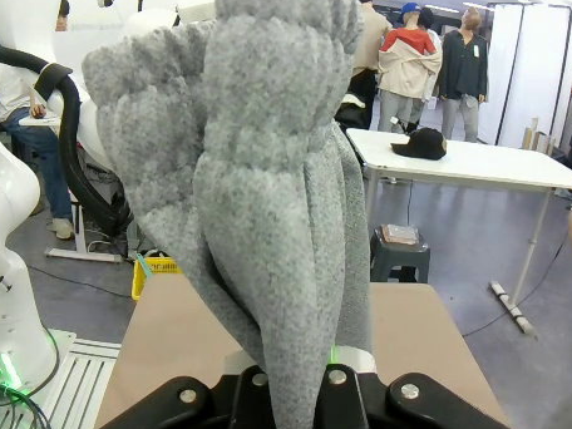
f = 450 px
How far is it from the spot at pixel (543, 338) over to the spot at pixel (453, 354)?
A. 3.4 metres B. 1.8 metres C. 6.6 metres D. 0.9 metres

B.

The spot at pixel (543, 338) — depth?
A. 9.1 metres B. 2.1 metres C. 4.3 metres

B.

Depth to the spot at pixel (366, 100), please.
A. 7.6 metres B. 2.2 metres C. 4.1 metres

C.

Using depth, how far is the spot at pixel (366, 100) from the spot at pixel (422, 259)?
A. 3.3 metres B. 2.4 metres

B.

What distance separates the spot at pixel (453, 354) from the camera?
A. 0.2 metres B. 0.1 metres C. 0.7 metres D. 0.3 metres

C.

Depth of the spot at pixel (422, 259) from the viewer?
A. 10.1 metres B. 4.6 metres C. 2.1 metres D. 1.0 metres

C.

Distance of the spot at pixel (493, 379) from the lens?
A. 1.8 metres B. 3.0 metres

A.

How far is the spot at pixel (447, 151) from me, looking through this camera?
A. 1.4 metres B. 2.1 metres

B.

